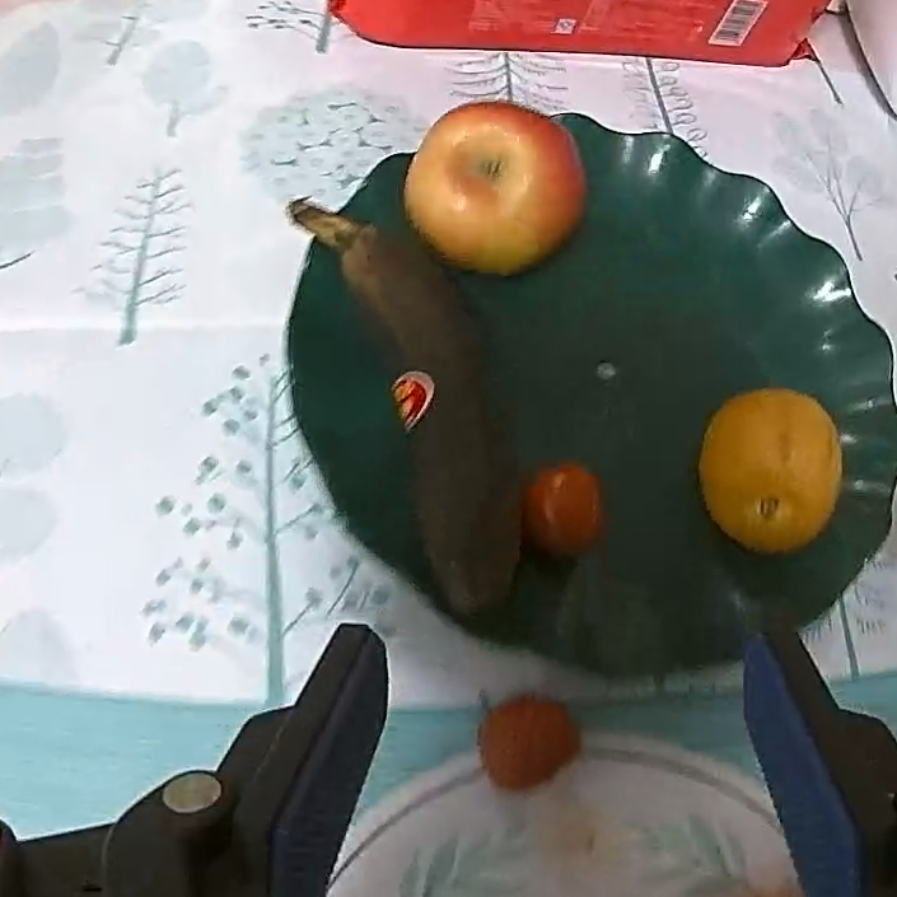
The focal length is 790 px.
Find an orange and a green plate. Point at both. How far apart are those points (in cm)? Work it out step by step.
Orange: at (767, 448), depth ≈ 24.8 cm
Green plate: at (683, 293), depth ≈ 32.8 cm
Difference in the image plane ≈ 6.8 cm
Depth difference = 32.8 - 24.8 = 8.0 cm
Straight-line distance = √(difference in the image plane² + depth difference²) = √(6.8² + 8.0²) = 10.5 cm
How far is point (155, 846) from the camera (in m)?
0.066
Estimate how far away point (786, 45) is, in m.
0.420
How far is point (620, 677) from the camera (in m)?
0.232
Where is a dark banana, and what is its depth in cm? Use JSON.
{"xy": [465, 476], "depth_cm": 23.8}
